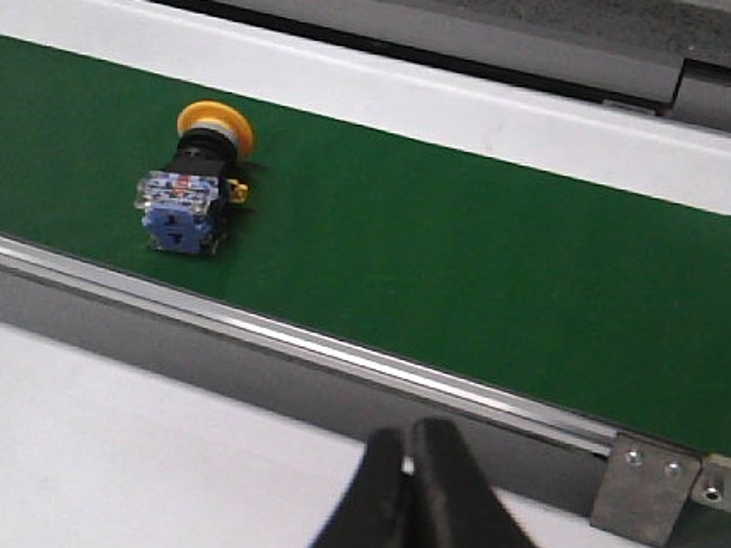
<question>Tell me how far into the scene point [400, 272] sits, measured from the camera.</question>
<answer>Approx. 0.387 m.</answer>
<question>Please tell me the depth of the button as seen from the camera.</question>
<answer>Approx. 0.386 m.</answer>
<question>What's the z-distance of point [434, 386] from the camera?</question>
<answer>Approx. 0.354 m.</answer>
